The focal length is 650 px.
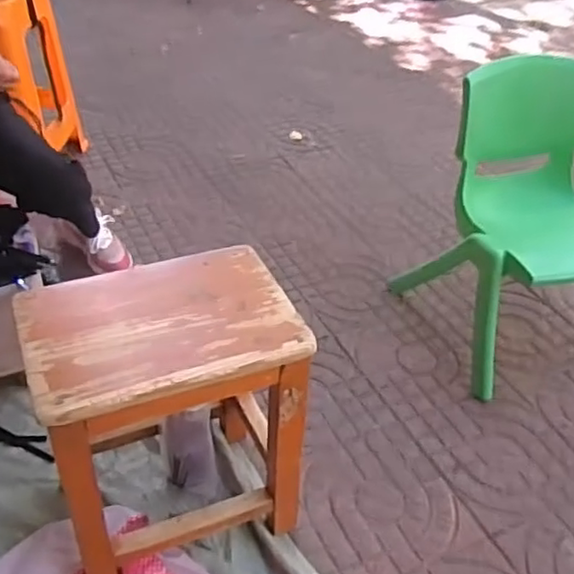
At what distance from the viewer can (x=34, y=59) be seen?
146.1cm

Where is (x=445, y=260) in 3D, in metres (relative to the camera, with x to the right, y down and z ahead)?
(0.294, -0.049, 1.242)

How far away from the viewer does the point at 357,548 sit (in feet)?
3.099

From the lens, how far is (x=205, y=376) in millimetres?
706

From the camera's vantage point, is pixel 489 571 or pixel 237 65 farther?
pixel 237 65

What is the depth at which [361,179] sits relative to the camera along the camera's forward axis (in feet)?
5.723

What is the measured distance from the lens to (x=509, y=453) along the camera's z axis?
3.598 feet

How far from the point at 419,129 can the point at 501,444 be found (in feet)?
3.630

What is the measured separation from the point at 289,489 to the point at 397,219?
0.883m

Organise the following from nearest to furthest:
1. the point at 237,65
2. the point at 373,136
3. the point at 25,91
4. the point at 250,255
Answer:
the point at 250,255, the point at 25,91, the point at 373,136, the point at 237,65

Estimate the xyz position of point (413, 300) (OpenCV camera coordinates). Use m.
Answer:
(0.262, 0.028, 1.381)

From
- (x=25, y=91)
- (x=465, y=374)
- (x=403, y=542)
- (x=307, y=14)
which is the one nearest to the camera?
(x=403, y=542)

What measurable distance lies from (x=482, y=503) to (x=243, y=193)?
937mm

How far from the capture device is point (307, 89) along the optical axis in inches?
83.92

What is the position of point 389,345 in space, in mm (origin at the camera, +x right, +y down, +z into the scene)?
(195, 112, 1260)

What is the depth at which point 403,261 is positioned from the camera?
1.477 meters

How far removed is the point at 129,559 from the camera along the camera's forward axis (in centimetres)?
81.8

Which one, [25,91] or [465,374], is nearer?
[465,374]

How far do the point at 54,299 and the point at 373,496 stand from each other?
0.573 metres

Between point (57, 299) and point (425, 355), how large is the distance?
0.721m

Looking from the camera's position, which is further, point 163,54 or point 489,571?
point 163,54

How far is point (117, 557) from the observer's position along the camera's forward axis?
80.3 cm

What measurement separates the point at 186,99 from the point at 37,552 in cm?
149.2
